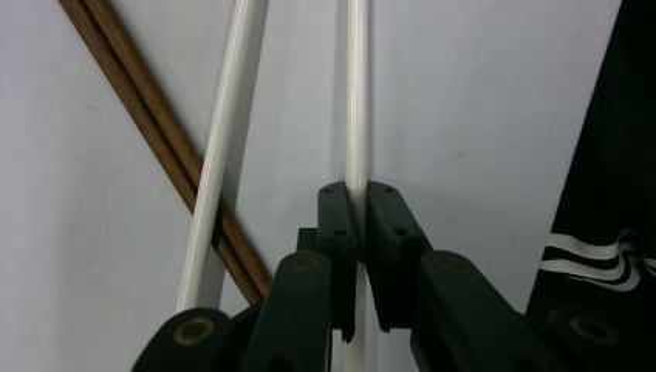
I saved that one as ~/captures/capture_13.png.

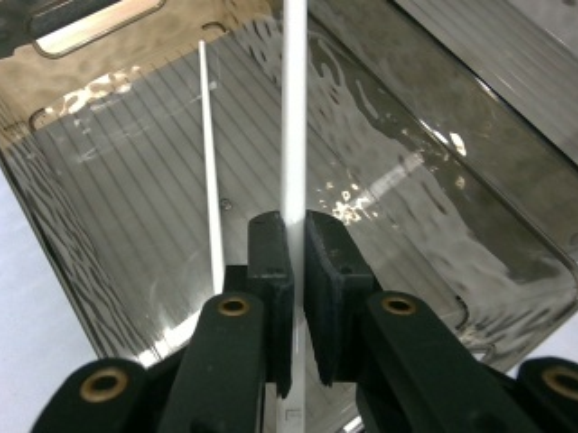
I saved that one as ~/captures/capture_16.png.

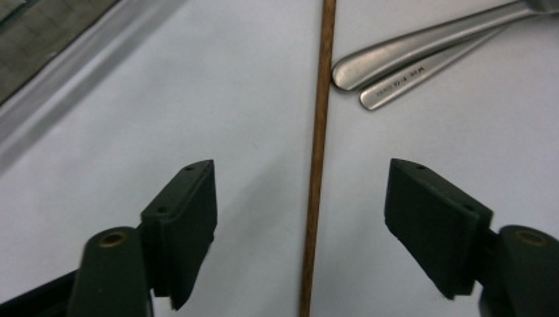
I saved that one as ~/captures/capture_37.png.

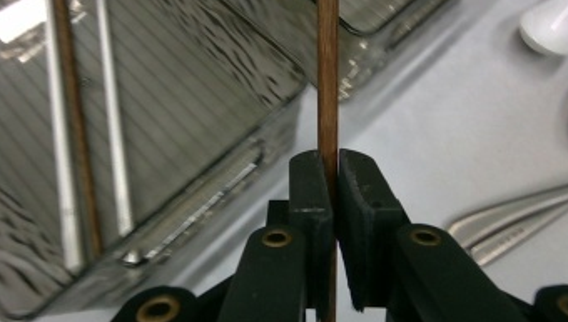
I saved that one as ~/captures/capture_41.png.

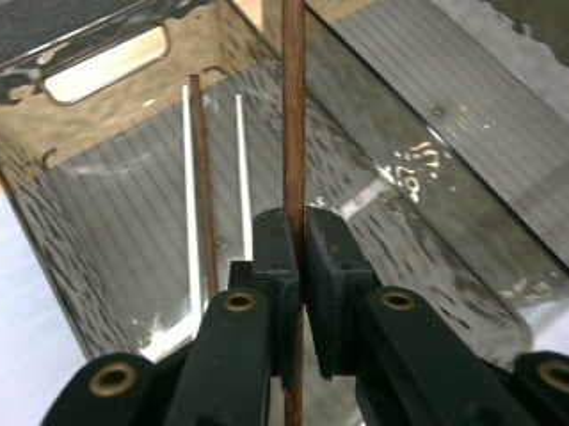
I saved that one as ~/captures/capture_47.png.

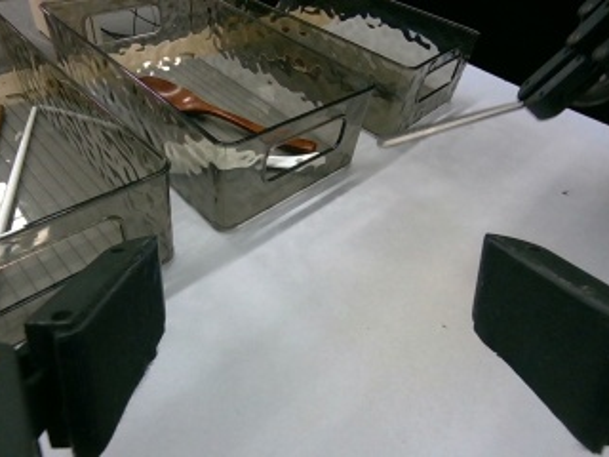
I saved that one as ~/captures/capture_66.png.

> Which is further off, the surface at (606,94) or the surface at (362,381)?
The surface at (606,94) is the more distant one.
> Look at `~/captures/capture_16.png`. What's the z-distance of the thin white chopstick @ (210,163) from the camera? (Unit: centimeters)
I'd say 23.5 cm.
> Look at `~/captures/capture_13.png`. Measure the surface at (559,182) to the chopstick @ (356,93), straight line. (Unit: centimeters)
Straight line: 7.1 cm.
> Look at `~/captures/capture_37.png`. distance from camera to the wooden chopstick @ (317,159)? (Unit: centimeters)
It's 14.8 cm away.
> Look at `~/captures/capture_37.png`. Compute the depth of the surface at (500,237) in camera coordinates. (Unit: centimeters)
I'd estimate 6.5 cm.
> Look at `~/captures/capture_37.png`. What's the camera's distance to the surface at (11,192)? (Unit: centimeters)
The surface at (11,192) sits about 13.9 cm away.
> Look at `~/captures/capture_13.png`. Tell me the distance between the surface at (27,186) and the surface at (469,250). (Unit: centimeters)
~15.4 cm
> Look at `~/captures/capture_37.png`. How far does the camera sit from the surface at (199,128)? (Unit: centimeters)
Approximately 14.7 cm.
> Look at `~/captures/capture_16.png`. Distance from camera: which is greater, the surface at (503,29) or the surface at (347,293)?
That's the surface at (503,29).
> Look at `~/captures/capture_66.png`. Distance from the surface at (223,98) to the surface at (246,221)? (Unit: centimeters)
Looks like 18.0 cm.
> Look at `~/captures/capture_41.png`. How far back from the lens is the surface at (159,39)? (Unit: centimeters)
That's 26.0 cm.
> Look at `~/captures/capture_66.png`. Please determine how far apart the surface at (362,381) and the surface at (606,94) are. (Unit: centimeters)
Around 24.2 cm, point to point.
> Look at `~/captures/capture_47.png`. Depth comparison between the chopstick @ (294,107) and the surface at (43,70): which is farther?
Probably the surface at (43,70).
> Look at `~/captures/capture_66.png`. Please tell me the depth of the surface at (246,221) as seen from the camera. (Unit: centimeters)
I'd estimate 30.3 cm.
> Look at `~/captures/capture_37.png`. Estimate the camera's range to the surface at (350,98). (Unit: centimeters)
15.3 cm, roughly.
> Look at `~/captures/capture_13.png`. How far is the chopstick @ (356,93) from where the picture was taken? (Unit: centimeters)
Approximately 10.5 cm.
